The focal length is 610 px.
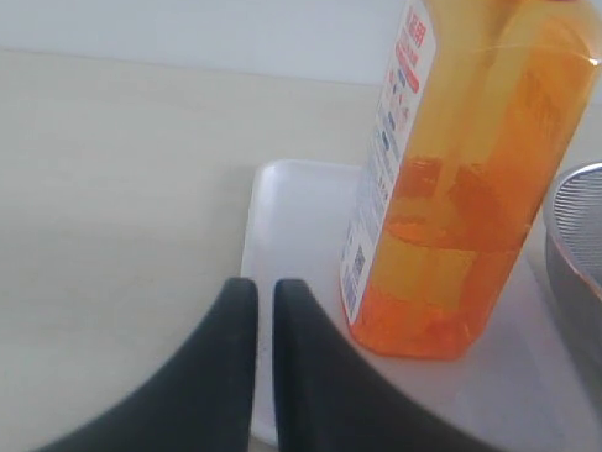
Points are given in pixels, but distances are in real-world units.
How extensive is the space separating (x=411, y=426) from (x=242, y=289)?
0.160 feet

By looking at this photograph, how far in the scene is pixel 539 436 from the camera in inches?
12.76

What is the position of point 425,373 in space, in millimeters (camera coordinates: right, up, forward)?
(68, -80, 345)

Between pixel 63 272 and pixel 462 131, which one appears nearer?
pixel 462 131

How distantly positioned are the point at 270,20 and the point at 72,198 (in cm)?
28.6

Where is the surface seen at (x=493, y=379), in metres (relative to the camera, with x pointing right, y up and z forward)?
(0.105, -0.084, 0.349)

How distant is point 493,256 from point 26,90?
1.441 feet

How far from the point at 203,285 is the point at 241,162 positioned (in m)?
0.147

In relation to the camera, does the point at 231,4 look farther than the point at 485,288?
Yes

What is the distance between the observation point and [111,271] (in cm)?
37.4

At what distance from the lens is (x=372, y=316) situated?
329mm

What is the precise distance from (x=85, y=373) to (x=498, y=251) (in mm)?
213

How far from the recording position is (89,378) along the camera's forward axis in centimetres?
31.2

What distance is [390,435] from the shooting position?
0.218 ft

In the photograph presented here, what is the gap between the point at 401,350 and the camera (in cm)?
34.0

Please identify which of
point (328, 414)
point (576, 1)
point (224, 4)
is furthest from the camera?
point (224, 4)

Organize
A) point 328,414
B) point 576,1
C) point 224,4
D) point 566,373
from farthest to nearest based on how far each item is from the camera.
point 224,4 → point 566,373 → point 576,1 → point 328,414

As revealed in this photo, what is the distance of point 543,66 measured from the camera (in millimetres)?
233

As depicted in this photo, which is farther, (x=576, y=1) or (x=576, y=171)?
(x=576, y=171)

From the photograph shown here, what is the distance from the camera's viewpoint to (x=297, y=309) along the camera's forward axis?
102 mm

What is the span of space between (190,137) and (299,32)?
17.9 cm

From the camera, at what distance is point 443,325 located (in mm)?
328

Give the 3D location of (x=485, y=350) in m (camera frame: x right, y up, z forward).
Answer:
(0.106, -0.071, 0.366)
